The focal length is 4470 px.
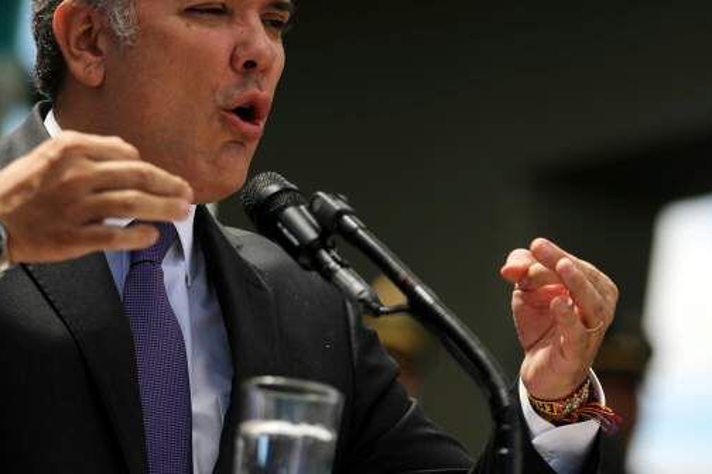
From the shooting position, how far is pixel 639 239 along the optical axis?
1664 cm

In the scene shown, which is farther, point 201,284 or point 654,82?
point 654,82

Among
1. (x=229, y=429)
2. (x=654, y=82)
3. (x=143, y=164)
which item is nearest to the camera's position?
(x=143, y=164)

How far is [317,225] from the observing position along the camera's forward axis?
15.2ft

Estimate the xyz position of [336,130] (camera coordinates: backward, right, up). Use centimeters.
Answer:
(-1745, -7, 42)

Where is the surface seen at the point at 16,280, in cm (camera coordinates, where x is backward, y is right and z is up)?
(-486, -37, -5)

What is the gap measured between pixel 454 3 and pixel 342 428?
38.7 feet

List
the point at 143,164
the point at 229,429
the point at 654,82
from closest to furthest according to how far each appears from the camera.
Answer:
1. the point at 143,164
2. the point at 229,429
3. the point at 654,82

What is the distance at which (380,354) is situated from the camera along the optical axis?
558 cm

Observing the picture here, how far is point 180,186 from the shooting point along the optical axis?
3.99m

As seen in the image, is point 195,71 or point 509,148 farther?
point 509,148

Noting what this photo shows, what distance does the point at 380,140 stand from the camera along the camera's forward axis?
56.8 ft

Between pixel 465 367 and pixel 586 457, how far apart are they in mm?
360

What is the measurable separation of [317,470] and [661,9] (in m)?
11.8

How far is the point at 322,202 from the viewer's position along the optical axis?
15.2 feet

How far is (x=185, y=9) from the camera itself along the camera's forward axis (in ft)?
17.5

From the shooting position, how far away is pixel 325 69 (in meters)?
17.6

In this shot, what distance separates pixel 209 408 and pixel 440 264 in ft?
39.3

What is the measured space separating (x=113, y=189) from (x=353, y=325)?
63.6 inches

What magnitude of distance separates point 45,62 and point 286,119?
39.5 feet

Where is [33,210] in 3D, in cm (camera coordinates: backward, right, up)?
(-402, -29, 2)

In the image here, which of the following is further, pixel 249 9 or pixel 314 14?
pixel 314 14

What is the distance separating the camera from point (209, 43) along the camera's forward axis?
17.3 feet
